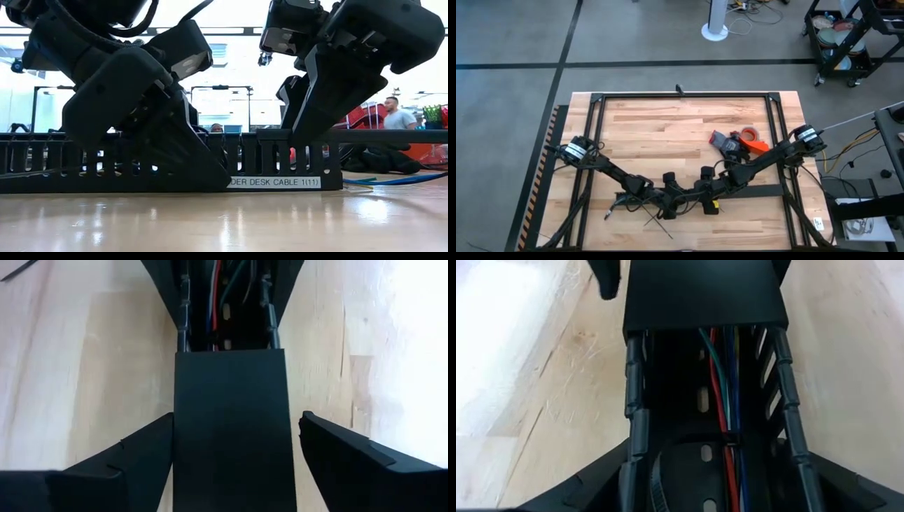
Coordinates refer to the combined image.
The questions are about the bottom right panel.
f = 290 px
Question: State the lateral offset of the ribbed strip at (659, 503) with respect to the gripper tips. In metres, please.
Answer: Maybe 0.018 metres left.

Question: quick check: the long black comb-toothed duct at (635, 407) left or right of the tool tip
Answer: For the long black comb-toothed duct at (635, 407), it's left.

